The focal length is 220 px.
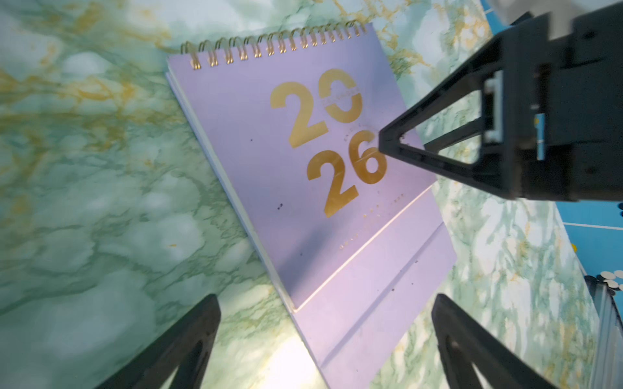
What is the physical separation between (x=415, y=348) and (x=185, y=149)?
208 millimetres

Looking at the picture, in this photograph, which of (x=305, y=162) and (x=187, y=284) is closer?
(x=187, y=284)

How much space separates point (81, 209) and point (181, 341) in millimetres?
69

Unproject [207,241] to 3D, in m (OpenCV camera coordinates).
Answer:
(-0.059, 0.028, 0.112)

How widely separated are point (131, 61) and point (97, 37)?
1.4 cm

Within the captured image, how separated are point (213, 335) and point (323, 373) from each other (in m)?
0.076

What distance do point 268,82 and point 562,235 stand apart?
0.504 meters

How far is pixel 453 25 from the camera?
0.884 ft

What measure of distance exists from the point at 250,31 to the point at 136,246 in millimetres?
127

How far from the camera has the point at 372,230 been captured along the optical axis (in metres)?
0.158

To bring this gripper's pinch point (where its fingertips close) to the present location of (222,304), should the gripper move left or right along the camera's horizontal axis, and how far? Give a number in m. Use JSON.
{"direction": "left", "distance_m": 0.051}

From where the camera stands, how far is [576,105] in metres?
0.081

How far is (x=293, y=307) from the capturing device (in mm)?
124

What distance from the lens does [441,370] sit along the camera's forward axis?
18.2cm

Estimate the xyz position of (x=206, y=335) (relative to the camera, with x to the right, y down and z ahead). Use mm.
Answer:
(-47, 58, 88)

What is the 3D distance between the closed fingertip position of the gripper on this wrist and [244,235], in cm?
5.5

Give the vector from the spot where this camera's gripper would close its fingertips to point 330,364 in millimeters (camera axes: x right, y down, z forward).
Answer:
(5, 54, 39)

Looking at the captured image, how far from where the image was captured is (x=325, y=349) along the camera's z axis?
133 mm

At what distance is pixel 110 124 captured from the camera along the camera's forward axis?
3.87 inches

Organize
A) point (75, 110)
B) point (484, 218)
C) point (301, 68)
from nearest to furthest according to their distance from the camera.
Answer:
point (75, 110) → point (301, 68) → point (484, 218)

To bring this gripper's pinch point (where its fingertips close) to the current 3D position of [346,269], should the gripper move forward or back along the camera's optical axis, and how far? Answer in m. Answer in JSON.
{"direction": "forward", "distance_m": 0.050}

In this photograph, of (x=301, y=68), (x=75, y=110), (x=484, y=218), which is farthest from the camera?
(x=484, y=218)

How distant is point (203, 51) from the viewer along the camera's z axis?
121 millimetres

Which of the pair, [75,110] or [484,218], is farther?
[484,218]

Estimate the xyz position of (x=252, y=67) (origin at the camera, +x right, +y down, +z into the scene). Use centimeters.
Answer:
(-4.1, -6.4, 13.0)

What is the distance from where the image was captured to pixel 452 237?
8.39 inches
